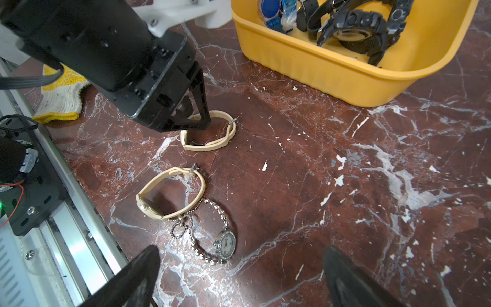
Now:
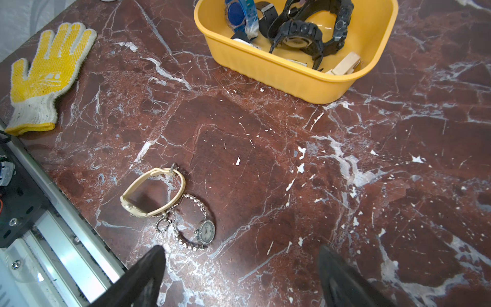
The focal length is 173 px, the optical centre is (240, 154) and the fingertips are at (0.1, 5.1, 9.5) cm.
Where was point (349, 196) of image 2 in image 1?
[400, 220]
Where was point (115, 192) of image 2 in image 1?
[132, 188]
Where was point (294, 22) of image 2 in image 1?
[352, 12]
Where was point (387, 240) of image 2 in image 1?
[452, 282]
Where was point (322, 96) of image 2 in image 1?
[371, 97]
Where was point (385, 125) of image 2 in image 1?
[448, 136]
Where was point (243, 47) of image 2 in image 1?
[283, 38]
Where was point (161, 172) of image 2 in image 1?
[180, 172]
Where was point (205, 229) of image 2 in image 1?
[225, 242]
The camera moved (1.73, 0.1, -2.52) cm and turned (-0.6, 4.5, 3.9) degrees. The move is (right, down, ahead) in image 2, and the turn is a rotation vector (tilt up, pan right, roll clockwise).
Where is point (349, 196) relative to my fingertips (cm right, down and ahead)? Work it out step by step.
Match in image 1: (400, 220)
Lens distortion: small
Without the rotation = (400, 220) rotated by (0.6, -4.5, -3.9) degrees = (380, 204)
Shift in x = 380 - 349 = 31 px
Pixels from centre = 380 - 240 = 140 px
Depth = (focal length * move right - pixels from centre * move ahead) / shift = (173 * 1.73 - 140 * (-2.52)) / 31 = (299.29 - (-352.8)) / 31 = 652.09 / 31 = 21.0 cm
Right of the camera ≈ 13.3 cm
Down from the camera ≈ 4.8 cm
From the fingertips = (right, down, depth) - fingertips = (13.3, 4.8, 21.0) - (0.1, 5.1, 9.5) = (13.2, -0.3, 11.5) cm
Between the fingers? no
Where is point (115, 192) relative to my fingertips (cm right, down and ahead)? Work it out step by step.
Match in image 1: (132, 188)
Lens distortion: small
Without the rotation = (132, 188) rotated by (0.6, -4.5, -3.9) degrees = (115, 196)
Shift in y = 196 - 192 = 4 px, too small to triangulate
Estimated depth ≈ 24.2 cm
Right of the camera ≈ -17.3 cm
Down from the camera ≈ 4.9 cm
From the fingertips = (right, down, depth) - fingertips = (-17.3, 4.9, 24.2) - (0.1, 5.1, 9.5) = (-17.4, -0.2, 14.7) cm
Between the fingers? no
